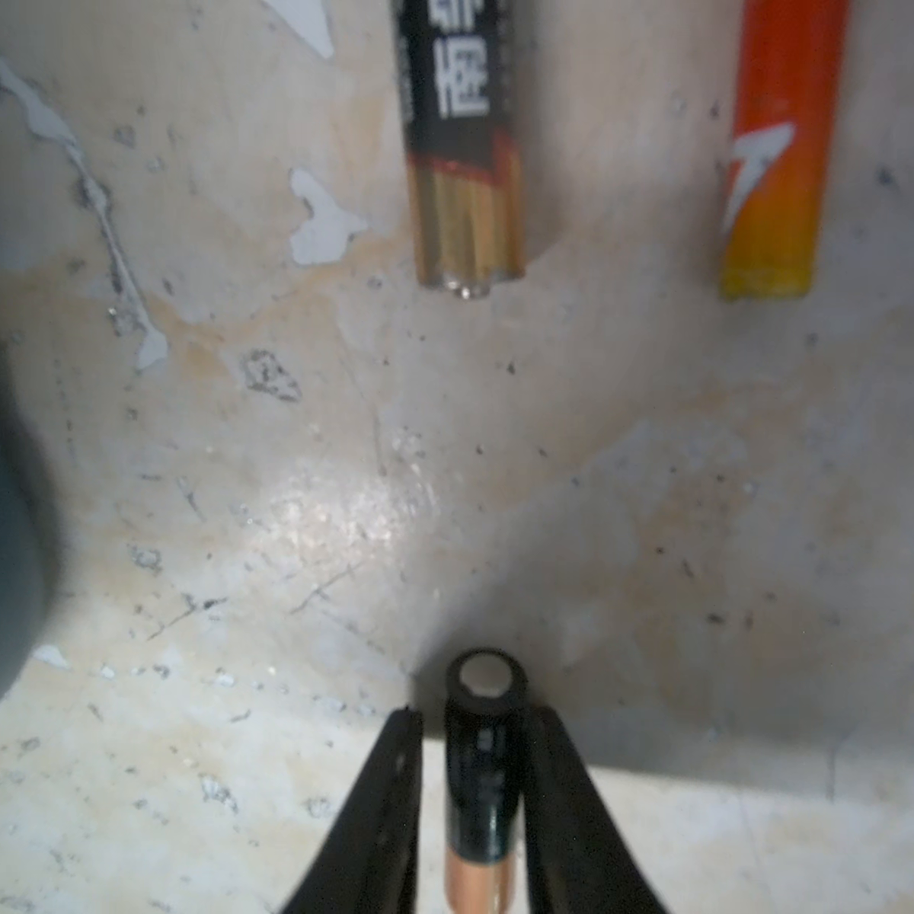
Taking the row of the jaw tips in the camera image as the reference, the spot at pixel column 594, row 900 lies below it.
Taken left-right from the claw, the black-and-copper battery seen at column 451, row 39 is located 5 mm left.
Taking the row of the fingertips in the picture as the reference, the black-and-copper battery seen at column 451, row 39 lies above it.
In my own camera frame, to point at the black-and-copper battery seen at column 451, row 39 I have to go up.
